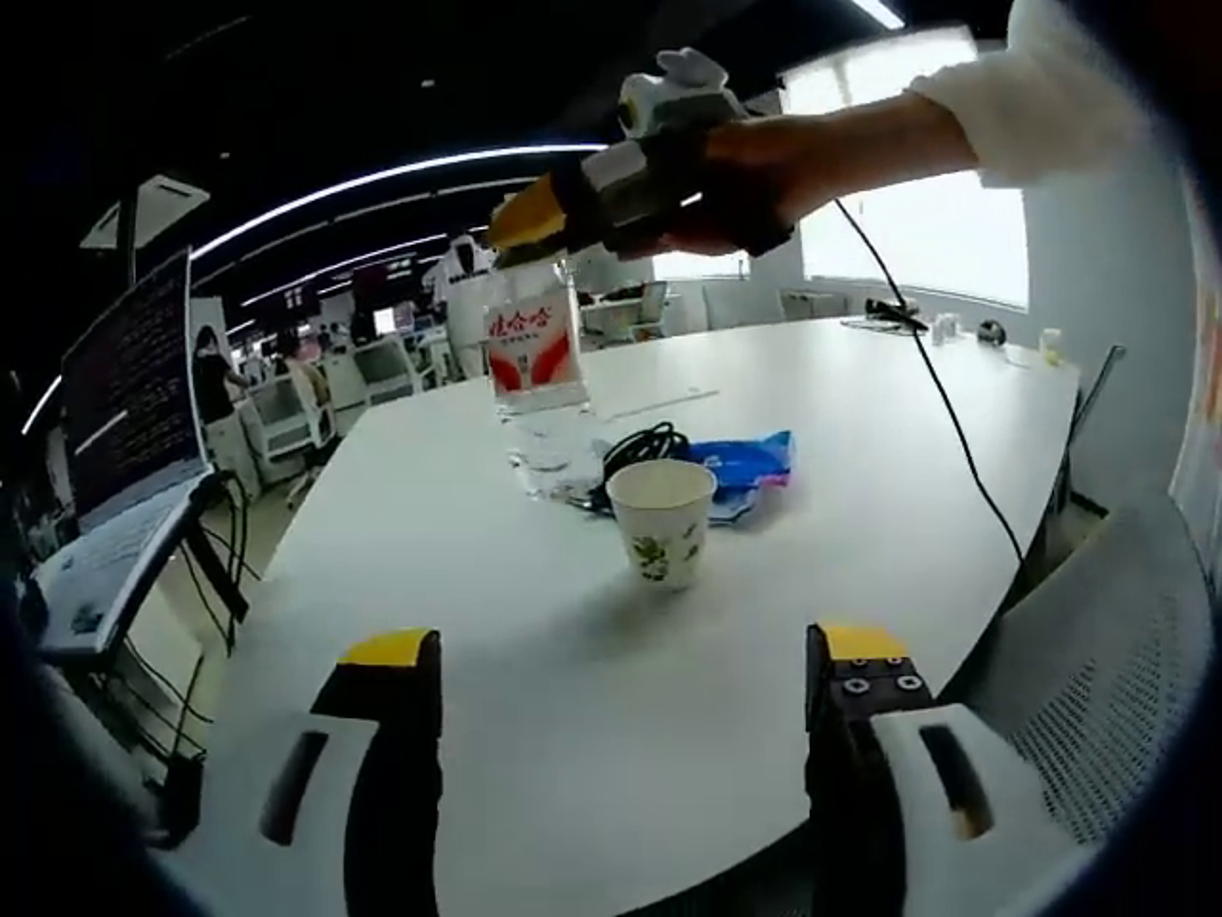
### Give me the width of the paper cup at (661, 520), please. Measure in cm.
approximately 6.2 centimeters

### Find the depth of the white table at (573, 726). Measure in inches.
approximately 7.5 inches

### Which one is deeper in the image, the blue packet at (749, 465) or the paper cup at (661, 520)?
the blue packet

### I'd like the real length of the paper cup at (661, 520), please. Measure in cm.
approximately 8.8 centimeters

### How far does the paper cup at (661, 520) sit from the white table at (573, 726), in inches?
approximately 5.4 inches

